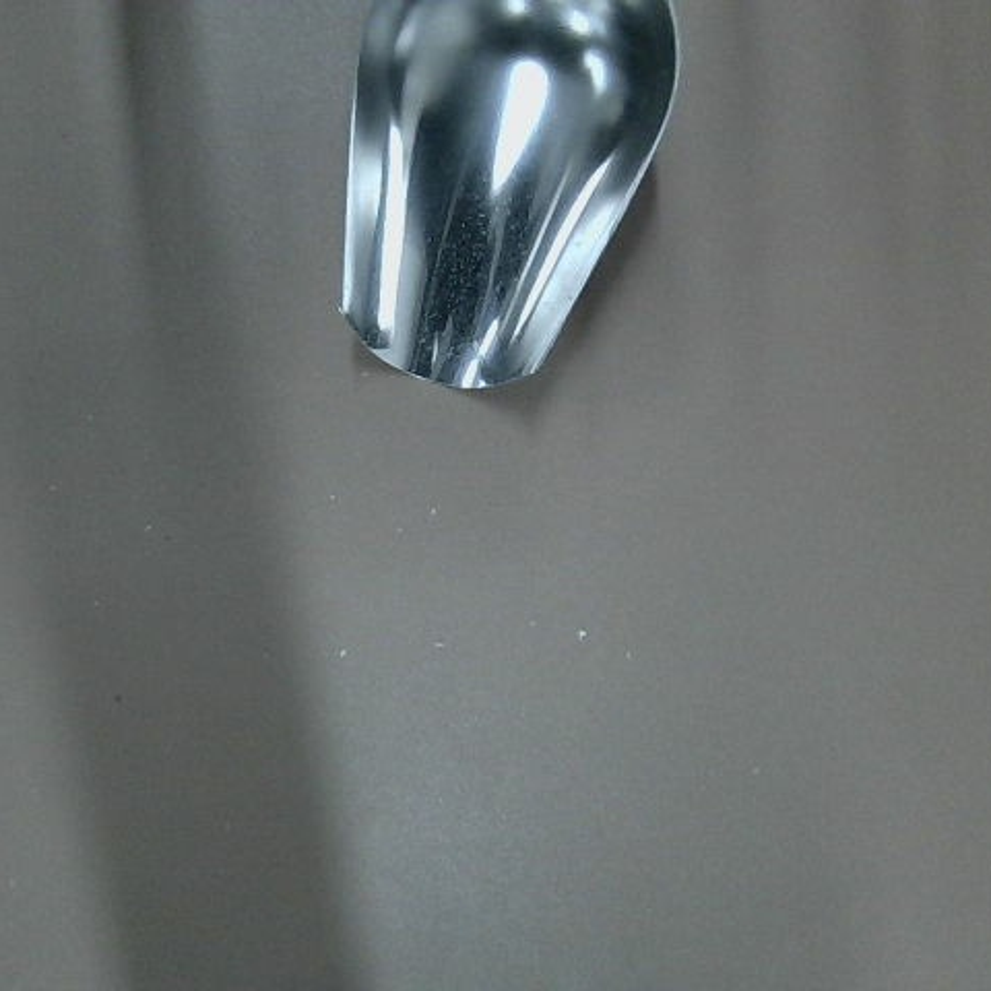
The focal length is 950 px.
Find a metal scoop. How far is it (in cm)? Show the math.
Location: (500, 188)
Edge pixels: (346, 189), (633, 197)
Apparent span = sqrt((633 - 346)^2 + (197 - 189)^2) = 287 px
Physical span: about 9.0 cm
Depth = focal length * physical span / apparent span = 950 * 9.0 / 287 = 29.8 cm
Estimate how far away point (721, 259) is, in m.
0.329
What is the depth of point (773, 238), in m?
0.328
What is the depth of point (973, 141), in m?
0.325
